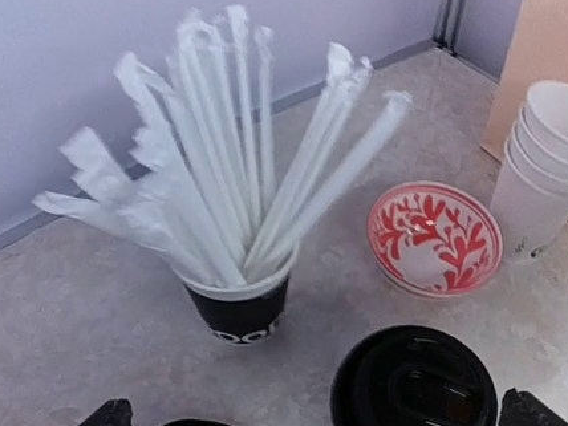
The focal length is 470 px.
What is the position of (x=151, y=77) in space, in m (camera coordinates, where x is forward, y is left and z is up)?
(0.250, 0.075, 0.075)

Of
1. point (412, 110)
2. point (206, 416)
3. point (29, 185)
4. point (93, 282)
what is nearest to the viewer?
point (206, 416)

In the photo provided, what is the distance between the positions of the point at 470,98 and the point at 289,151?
270mm

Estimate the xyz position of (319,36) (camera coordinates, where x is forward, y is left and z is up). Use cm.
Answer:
(57.1, -4.4, 22.6)

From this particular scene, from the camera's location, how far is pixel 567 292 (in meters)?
0.386

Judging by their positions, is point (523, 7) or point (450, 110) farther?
point (450, 110)

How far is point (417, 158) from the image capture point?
507 millimetres

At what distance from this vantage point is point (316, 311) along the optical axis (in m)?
0.384

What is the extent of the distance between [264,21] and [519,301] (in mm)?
403

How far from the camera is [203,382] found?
0.342 meters

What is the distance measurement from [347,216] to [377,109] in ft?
0.601

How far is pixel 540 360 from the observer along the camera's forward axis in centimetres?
34.3

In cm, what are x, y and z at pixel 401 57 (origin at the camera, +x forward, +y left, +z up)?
(67.9, -17.9, 23.8)

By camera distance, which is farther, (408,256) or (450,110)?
(450,110)

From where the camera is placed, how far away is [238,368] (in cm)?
35.1

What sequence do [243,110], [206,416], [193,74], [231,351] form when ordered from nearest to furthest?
[193,74], [243,110], [206,416], [231,351]

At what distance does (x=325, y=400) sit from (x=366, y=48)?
49.6 cm

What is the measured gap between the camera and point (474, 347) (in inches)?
14.04

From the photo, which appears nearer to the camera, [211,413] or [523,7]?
[211,413]

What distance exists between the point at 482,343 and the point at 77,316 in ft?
1.135

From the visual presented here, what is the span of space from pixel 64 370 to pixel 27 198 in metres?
0.206

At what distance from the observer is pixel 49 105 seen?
0.412 metres

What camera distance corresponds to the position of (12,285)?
1.299ft
